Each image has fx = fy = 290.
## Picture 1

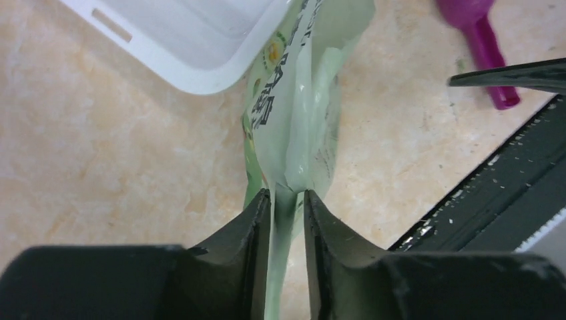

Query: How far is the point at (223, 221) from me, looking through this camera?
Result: 412mm
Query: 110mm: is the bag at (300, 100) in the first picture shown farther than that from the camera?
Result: Yep
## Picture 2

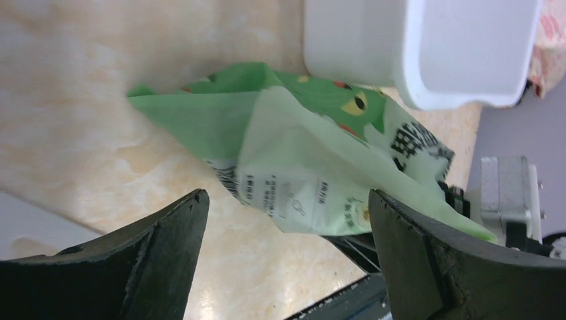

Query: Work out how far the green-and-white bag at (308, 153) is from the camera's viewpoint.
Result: 169mm
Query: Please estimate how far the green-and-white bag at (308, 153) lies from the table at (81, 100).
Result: 169mm
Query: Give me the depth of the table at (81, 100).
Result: 205mm
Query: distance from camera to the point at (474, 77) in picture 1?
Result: 130mm
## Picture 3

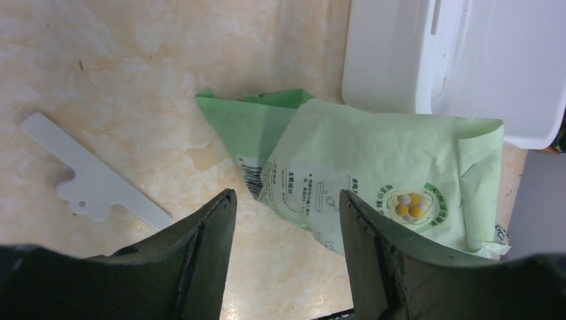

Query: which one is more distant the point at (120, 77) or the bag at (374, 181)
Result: The point at (120, 77)
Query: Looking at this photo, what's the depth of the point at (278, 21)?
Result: 323mm
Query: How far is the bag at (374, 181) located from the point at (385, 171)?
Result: 11mm
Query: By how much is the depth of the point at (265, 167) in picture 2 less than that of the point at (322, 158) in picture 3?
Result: 30mm
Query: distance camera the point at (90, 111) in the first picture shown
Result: 393mm
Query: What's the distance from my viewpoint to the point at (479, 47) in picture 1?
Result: 341mm
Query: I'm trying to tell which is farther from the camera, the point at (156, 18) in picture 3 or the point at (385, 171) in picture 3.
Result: The point at (156, 18) in picture 3
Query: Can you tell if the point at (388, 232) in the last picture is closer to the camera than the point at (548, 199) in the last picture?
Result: Yep
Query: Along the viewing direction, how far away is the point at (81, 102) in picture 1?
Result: 391mm
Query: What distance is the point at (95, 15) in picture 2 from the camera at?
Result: 201mm
